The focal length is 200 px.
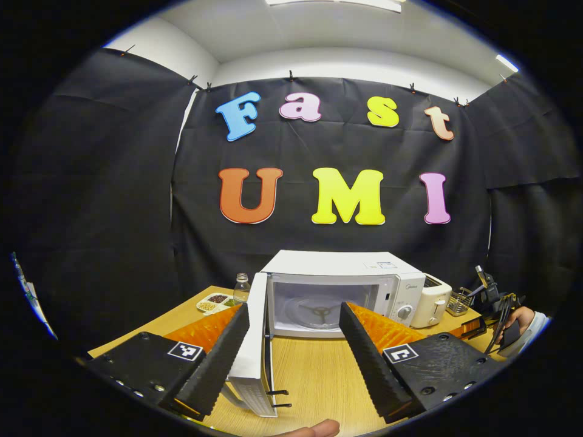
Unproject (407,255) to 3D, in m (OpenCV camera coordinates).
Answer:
(0.523, 0.189, 0.755)

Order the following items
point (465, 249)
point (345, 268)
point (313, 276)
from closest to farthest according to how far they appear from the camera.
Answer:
point (313, 276) → point (345, 268) → point (465, 249)

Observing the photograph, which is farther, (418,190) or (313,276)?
(418,190)

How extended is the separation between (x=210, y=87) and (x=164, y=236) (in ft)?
3.561

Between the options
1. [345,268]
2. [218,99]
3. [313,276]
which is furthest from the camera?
[218,99]

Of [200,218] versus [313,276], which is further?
[200,218]

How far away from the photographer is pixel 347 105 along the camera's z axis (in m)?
0.852

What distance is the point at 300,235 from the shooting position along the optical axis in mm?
839

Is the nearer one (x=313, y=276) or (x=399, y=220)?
(x=313, y=276)

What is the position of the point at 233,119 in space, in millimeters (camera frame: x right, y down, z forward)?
(-320, -604, 893)

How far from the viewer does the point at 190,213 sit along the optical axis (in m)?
0.822

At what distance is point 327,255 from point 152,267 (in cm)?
75.1

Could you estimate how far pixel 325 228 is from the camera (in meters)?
0.836

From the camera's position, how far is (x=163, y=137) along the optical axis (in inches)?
28.39

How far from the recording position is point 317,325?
1.512 ft

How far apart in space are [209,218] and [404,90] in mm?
1400

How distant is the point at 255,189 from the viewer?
861 mm

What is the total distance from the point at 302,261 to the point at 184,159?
80.4 centimetres

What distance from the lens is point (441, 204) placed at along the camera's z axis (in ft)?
2.396

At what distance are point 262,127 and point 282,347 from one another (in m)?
1.043

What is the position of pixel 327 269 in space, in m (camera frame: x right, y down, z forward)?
(0.084, 0.135, 0.436)

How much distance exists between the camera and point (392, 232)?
77.9cm

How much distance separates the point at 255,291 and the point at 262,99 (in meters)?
1.082
